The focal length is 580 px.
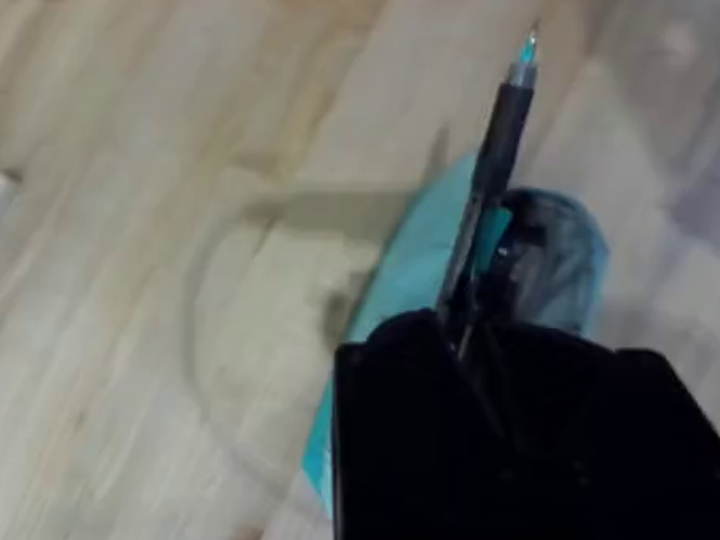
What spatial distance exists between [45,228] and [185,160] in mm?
109

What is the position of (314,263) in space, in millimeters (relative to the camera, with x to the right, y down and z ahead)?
(-31, -4, 387)

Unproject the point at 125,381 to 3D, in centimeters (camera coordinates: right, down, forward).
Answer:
(-15.9, 7.6, 38.3)

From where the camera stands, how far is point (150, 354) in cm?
38.4

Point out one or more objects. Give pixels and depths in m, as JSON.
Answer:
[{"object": "bag", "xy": [414, 277], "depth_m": 0.316}, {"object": "pen", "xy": [496, 160], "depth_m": 0.189}]

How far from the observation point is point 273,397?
38.3 cm

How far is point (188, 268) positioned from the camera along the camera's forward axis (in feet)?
1.270

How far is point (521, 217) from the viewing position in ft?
1.047

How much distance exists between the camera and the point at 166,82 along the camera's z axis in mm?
394

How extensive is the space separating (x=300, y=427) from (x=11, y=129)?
288 millimetres

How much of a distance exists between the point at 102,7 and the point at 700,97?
1.330 feet

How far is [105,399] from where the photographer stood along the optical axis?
38.3 cm

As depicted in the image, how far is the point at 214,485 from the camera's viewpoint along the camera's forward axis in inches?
14.95

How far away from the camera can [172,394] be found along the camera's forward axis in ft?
1.256

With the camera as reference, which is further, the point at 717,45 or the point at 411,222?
the point at 717,45

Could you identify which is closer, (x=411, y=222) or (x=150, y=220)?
(x=411, y=222)

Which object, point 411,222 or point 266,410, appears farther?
point 266,410

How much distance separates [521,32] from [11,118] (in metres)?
0.354
